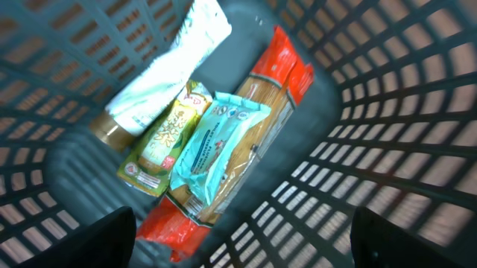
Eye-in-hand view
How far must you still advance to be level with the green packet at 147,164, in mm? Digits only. 149
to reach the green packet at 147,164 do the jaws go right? No
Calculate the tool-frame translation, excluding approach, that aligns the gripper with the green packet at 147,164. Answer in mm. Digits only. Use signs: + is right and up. [-98, -72]
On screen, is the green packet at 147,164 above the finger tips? Yes
